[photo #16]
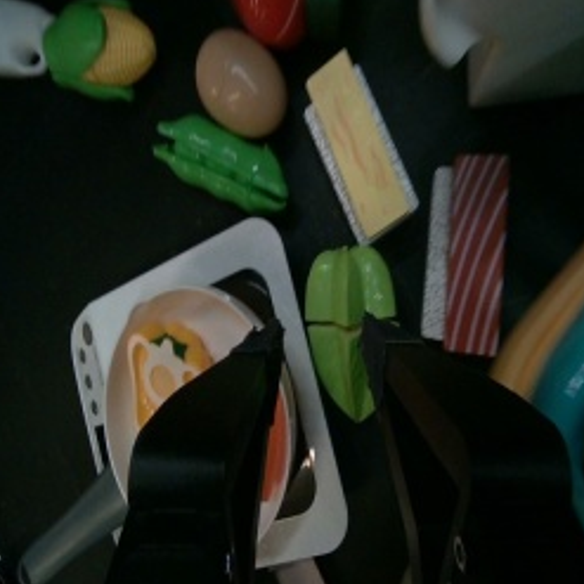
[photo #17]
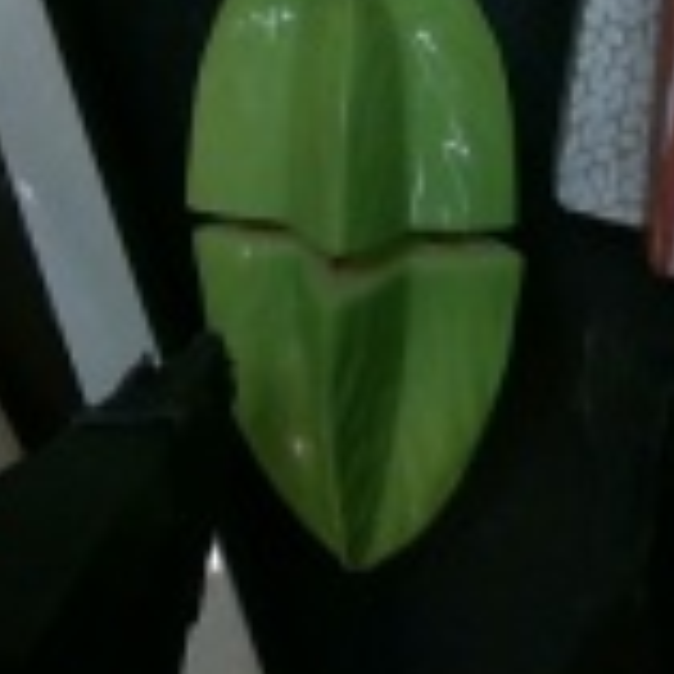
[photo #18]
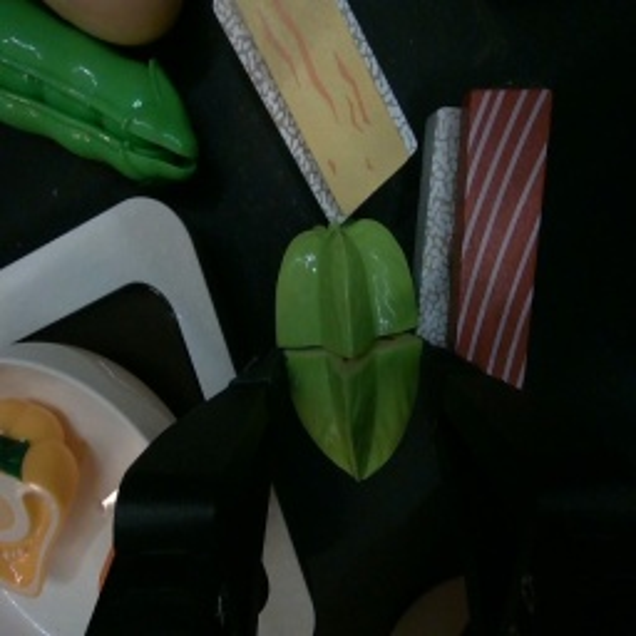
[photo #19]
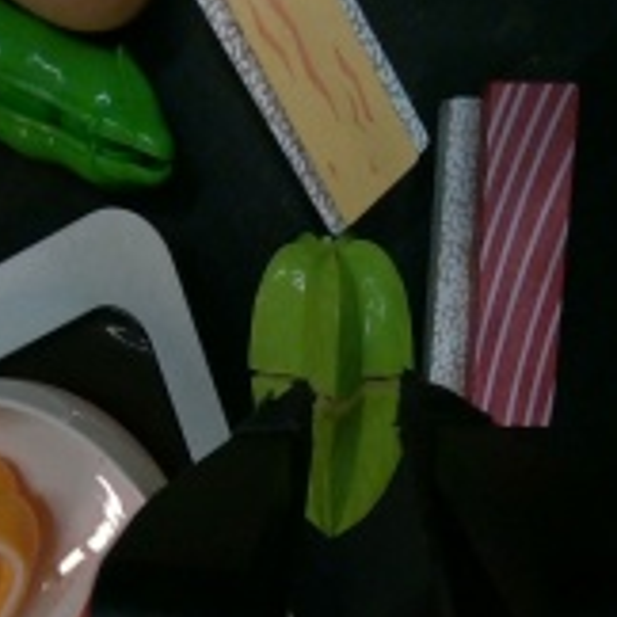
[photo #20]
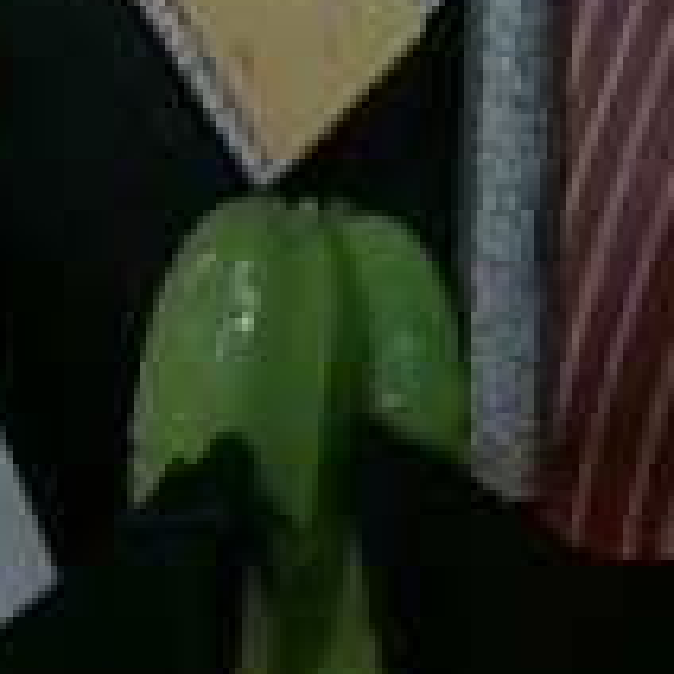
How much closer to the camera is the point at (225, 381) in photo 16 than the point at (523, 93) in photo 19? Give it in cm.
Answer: 7.5
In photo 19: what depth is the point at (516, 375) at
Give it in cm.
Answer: 18.0
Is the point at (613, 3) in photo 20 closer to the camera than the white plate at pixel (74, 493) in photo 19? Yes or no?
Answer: Yes
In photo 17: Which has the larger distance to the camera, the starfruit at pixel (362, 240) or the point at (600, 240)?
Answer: point at (600, 240)
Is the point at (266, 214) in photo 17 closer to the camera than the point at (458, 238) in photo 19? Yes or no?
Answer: Yes
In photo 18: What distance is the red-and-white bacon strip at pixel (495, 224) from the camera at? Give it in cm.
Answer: 12.9
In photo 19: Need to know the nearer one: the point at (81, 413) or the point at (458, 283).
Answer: point at (81, 413)
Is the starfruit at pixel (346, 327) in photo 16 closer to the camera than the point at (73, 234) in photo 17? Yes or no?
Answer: No
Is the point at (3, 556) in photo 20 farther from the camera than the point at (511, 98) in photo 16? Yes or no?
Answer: No
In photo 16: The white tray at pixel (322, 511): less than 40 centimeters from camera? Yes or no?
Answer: Yes
